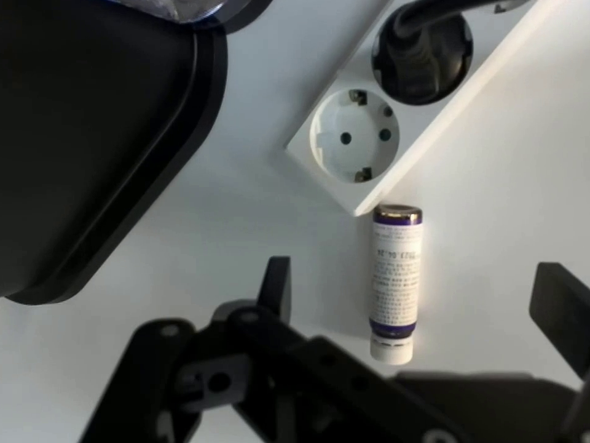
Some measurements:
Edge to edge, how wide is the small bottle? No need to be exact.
I'd put it at 2 centimetres.
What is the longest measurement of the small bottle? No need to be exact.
Around 8 centimetres long.
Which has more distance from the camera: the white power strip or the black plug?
The more distant is the white power strip.
